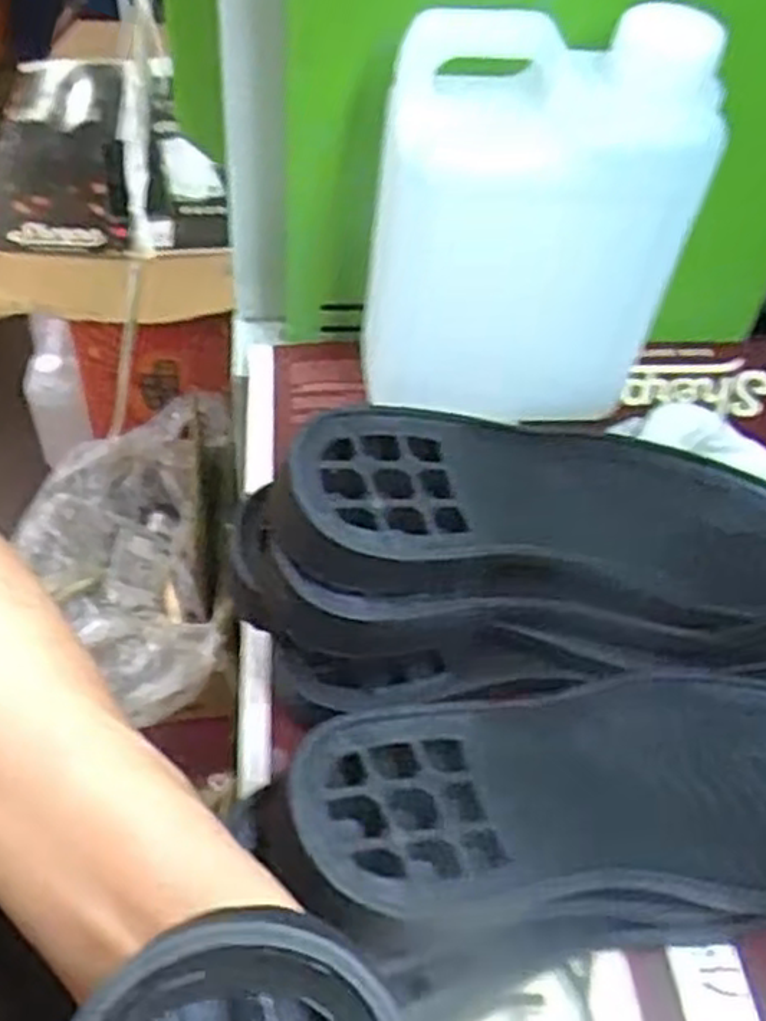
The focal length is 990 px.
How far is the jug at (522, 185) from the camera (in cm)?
44.7
